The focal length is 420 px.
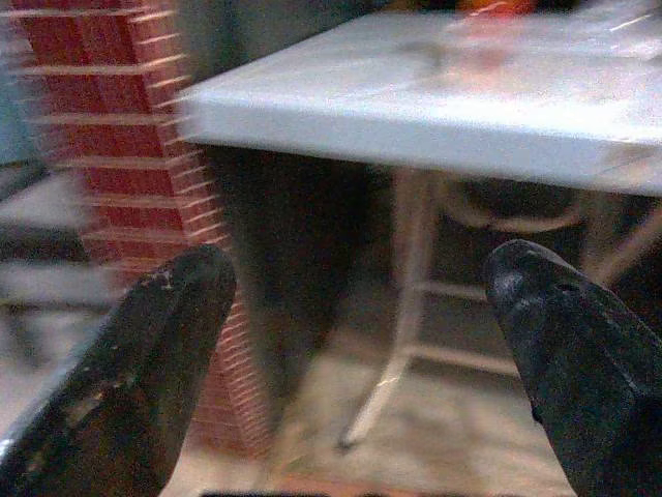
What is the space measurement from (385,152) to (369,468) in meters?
0.672

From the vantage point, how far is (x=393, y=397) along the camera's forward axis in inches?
35.41

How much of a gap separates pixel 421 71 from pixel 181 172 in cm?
26.9

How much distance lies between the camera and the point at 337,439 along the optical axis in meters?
0.841

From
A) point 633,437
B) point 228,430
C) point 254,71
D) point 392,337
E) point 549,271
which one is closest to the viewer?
point 633,437

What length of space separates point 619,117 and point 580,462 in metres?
0.321

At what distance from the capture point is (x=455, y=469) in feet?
2.631

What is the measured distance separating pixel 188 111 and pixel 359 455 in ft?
2.313

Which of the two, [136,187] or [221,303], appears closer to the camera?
[221,303]

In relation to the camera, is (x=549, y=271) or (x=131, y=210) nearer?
(x=549, y=271)

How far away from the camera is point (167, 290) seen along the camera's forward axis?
0.238ft

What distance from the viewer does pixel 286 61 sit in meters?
0.463

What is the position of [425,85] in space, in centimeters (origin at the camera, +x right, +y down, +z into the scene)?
(8.2, -14.4, 37.6)

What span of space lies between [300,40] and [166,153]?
0.933 feet

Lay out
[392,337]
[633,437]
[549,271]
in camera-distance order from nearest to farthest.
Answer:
[633,437] → [549,271] → [392,337]

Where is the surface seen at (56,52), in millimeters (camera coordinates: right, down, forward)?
(-264, -185, 400)

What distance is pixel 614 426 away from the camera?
61 millimetres

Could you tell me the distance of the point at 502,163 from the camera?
33.2 centimetres

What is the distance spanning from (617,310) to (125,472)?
81mm

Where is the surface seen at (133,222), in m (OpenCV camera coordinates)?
(-0.243, -0.030, 0.512)

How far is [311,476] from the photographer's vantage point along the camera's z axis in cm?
79.3

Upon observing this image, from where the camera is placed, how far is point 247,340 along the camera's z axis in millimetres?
619

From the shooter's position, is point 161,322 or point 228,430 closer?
point 161,322
